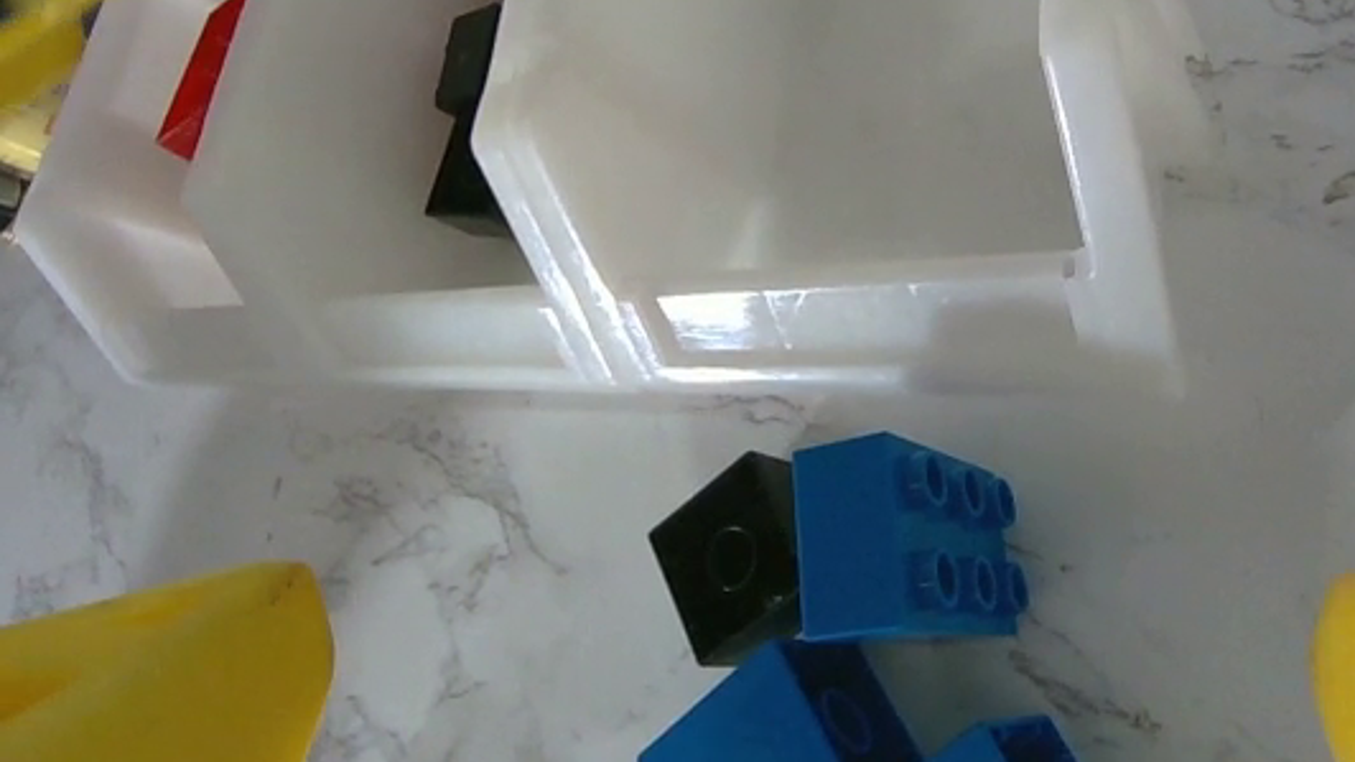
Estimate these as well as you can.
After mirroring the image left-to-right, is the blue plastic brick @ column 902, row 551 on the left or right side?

left

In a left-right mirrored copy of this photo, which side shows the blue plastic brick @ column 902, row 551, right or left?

left

